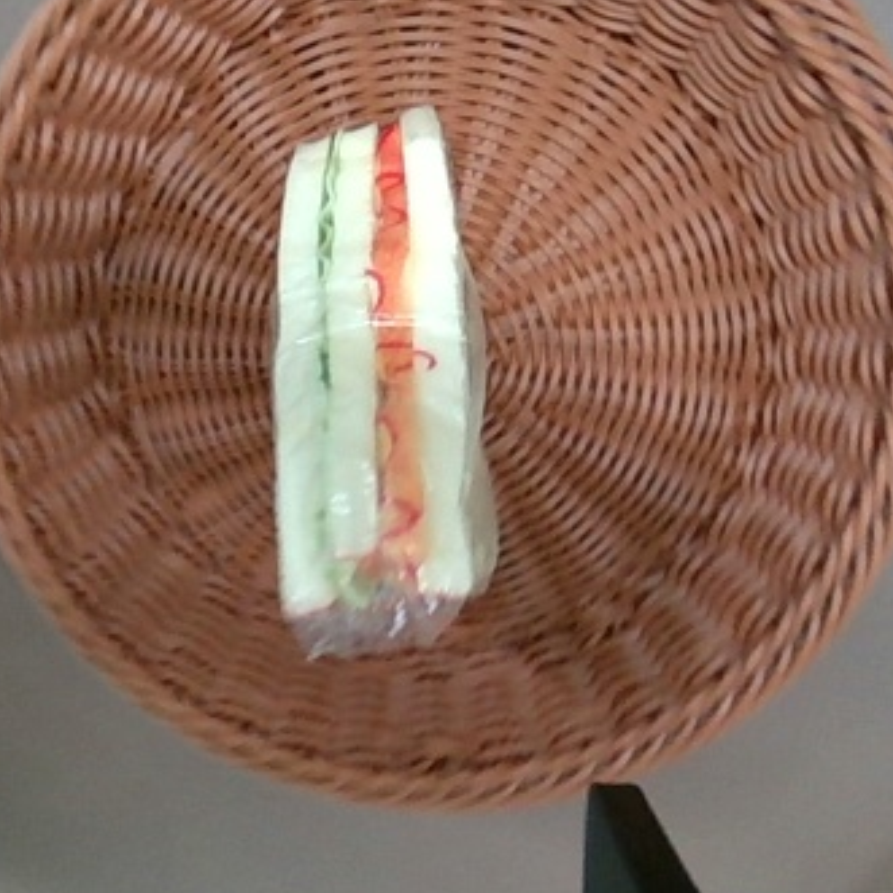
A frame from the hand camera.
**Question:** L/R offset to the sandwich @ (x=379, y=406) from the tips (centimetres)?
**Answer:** Right by 1.7 centimetres

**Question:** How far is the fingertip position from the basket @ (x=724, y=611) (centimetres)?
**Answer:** 21.2 centimetres

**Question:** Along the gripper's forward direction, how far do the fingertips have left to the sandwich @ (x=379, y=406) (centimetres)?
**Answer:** 10.8 centimetres

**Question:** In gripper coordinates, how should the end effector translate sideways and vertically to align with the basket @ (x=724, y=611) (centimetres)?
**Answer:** Right by 12.8 centimetres, down by 2.3 centimetres

